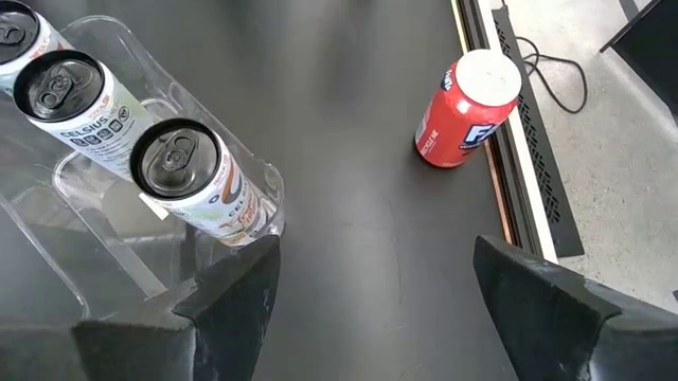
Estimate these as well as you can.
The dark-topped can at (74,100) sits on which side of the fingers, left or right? Left, as far as I can tell.
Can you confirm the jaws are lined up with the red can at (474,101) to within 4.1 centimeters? Nope
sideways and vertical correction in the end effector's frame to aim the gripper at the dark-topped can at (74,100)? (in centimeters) You'd move 18.1 centimeters left and 3.5 centimeters up.
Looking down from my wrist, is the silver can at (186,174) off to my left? Yep
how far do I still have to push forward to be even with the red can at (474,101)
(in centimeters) About 18.5 centimeters.
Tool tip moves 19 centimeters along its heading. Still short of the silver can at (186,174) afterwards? Nope
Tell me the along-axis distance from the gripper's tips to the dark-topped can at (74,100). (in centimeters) 12.5 centimeters from the fingertips.
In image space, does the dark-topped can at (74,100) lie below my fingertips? Nope.
